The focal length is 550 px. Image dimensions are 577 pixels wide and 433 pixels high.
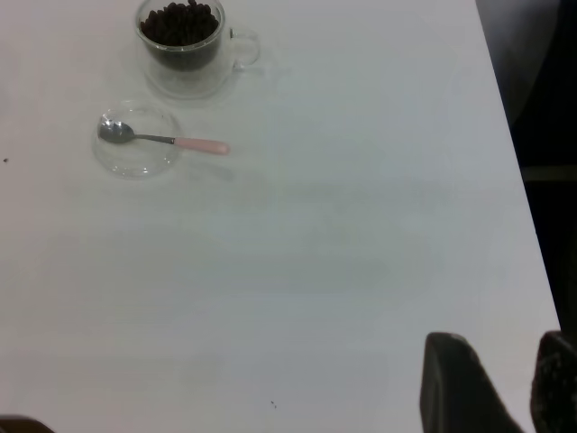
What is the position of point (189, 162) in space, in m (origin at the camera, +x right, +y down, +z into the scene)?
(-0.093, -0.058, 0.541)

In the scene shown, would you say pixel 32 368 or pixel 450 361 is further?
pixel 32 368

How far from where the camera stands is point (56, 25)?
0.620 m

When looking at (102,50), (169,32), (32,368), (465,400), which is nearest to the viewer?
(465,400)

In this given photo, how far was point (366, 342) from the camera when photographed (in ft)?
1.512

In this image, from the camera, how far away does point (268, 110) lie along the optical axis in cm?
57.5

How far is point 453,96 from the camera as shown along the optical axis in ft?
1.944

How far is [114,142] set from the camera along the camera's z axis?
547 mm

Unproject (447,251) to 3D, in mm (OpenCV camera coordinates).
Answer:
(150, 27, 505)

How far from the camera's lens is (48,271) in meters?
0.481

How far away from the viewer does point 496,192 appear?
537mm

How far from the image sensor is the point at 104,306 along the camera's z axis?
468mm

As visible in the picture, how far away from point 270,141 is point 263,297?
6.62 inches

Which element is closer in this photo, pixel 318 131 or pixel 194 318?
pixel 194 318

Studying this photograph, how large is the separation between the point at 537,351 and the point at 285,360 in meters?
0.211

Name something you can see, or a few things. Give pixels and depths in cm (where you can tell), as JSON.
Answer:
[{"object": "pink spoon", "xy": [181, 141], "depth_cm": 55.2}, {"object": "clear coffee cup", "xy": [187, 50]}, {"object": "cup lid", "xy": [136, 158], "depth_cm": 54.1}]

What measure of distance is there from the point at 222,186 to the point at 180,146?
2.48 inches

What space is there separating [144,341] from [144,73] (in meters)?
0.295
